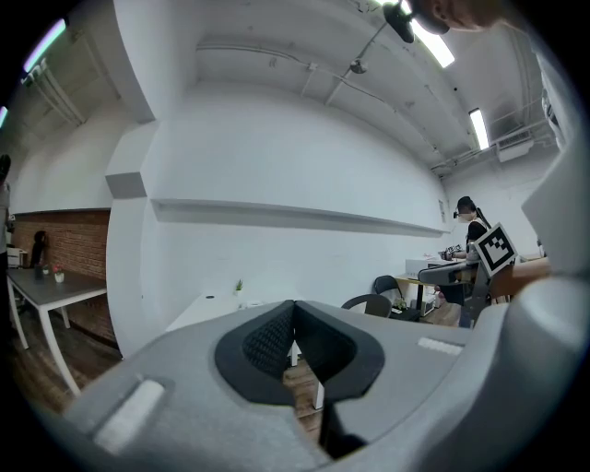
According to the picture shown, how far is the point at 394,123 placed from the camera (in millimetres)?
1710

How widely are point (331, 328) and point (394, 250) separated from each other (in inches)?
87.15

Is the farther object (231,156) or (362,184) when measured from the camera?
(362,184)

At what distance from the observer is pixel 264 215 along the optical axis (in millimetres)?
1222

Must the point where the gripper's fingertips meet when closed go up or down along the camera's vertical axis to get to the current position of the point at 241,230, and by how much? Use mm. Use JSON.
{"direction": "up", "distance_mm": 89}

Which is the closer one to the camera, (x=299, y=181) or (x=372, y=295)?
(x=299, y=181)

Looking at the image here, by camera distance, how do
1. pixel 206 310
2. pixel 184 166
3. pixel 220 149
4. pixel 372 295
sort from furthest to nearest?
pixel 372 295
pixel 220 149
pixel 184 166
pixel 206 310

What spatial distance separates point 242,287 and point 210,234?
1.688 ft

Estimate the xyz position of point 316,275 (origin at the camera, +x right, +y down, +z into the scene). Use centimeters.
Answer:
(21.3, 40.0, 131.2)

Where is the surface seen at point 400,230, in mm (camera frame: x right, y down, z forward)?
(1658, -65, 1877)

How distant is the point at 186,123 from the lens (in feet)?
2.974

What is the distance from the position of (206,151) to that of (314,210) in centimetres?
109.4

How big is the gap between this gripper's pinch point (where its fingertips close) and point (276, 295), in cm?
109.5

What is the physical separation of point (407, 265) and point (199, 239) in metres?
2.332

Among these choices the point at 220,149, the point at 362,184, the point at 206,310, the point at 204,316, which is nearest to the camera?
the point at 204,316

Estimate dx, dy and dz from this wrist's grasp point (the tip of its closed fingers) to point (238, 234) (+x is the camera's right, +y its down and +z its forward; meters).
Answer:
(-0.485, -0.049, 1.018)

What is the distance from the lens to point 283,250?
4.060 feet

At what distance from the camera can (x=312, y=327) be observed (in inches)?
3.03

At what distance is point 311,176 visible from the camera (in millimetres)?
1243

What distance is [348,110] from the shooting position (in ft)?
5.296

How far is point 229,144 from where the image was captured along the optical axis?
1.027m

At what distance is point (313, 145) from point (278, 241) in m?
1.062

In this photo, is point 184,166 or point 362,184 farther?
point 362,184

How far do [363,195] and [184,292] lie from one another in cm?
198.4

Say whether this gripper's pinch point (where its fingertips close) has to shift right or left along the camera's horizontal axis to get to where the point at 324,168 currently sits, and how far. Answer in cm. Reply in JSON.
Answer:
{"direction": "right", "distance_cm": 28.7}

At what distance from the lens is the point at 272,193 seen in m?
1.100

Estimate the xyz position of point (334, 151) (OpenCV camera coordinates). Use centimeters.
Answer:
(44.2, -92.8, 139.8)
